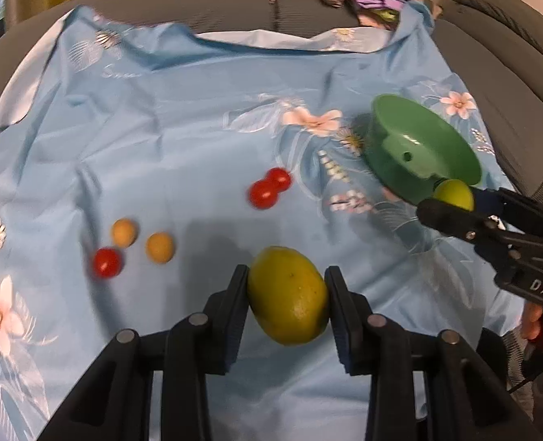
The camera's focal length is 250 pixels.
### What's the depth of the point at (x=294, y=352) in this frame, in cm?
17.8 cm

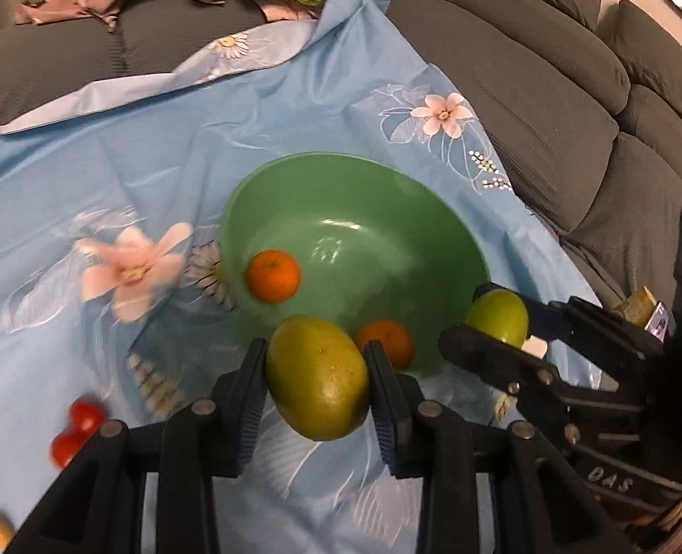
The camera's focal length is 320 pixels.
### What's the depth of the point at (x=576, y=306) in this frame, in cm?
14.7 cm

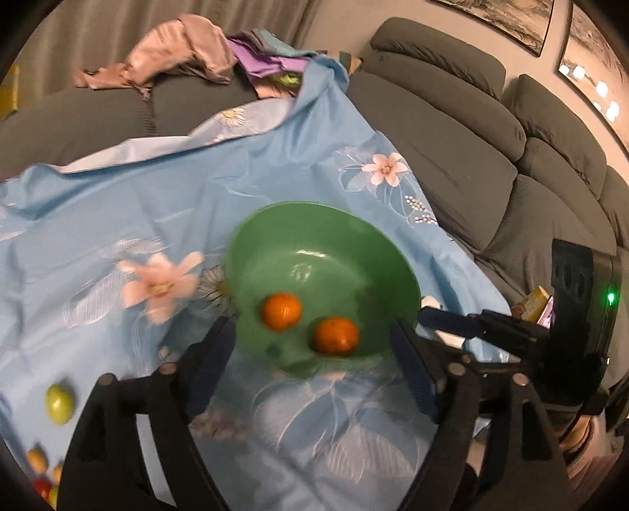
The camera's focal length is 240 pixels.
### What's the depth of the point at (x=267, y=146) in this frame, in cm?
48.9 cm

